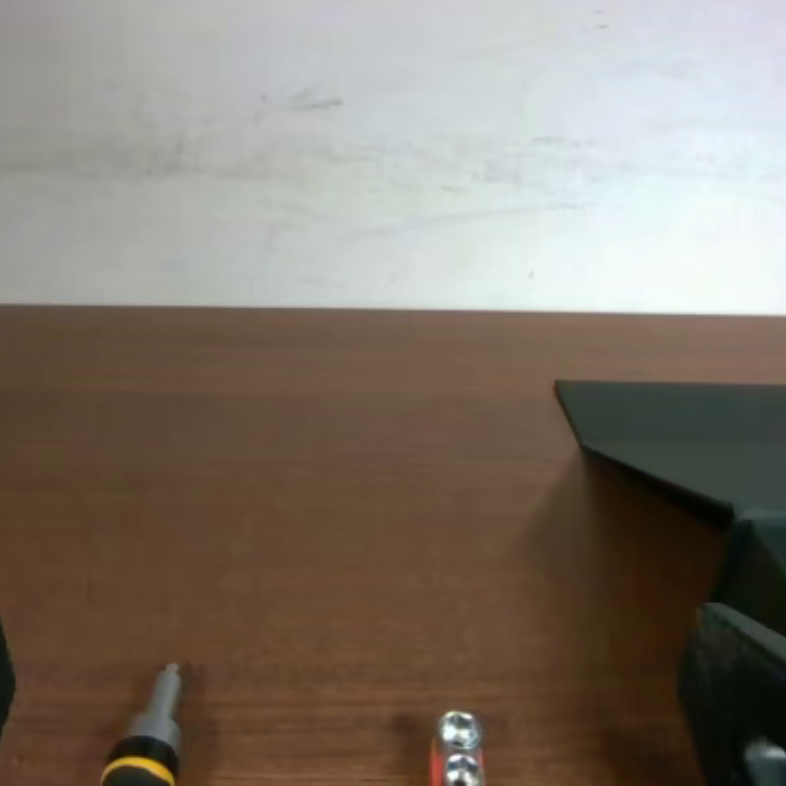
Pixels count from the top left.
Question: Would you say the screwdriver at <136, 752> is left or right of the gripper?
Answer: Left

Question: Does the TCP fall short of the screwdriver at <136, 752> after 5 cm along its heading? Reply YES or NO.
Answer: YES

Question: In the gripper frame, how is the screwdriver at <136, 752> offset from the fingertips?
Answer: Left by 7.2 cm / down by 14.1 cm / forward by 9.0 cm

